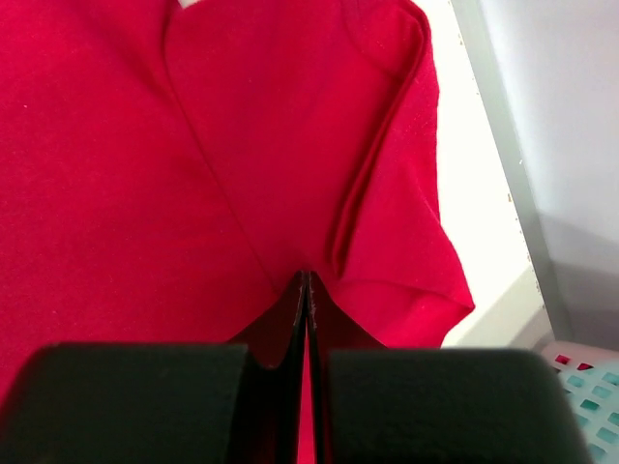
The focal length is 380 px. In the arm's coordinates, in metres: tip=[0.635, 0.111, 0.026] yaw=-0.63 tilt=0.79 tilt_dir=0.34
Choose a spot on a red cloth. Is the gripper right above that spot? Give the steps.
Red cloth: at (211, 149)
Going straight down, the gripper lands at: (303, 277)
Gap right in the image ≈ -0.035 m
Gap up in the image ≈ 0.049 m
Image right, in the arm's axes = (cos(yaw), sin(yaw)) = (cos(-0.63), sin(-0.63)) = (0.808, -0.589)
Image up, in the arm's axes = (-sin(yaw), cos(yaw)) = (0.589, 0.808)
Move = gap right × image right + gap up × image up = -0.035 × (0.808, -0.589) + 0.049 × (0.589, 0.808) = (0.001, 0.060) m
New position = tip + move = (0.635, 0.111) + (0.001, 0.060) = (0.636, 0.171) m
Length of the move = √(0.001² + 0.060²) = 0.060 m
Lined up (within 0.02 m)? 0.060 ≥ 0.02, so no
